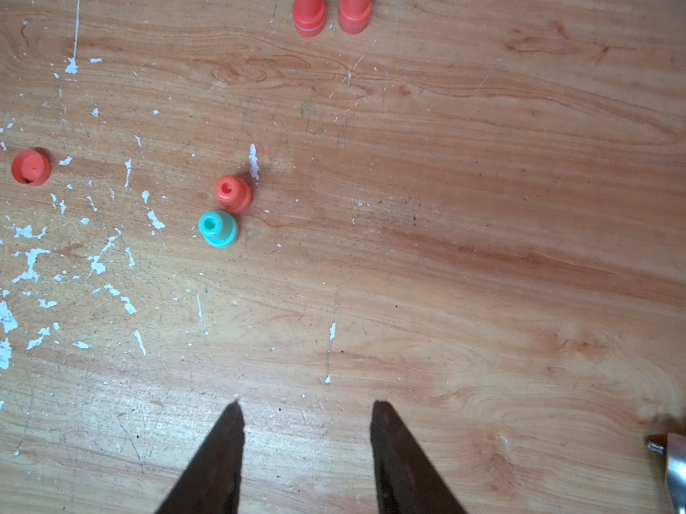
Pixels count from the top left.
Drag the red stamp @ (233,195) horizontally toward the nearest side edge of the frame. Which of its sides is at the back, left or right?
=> Right.
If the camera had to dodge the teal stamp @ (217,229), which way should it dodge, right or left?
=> Right.
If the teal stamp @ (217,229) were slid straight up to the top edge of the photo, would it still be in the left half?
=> Yes.
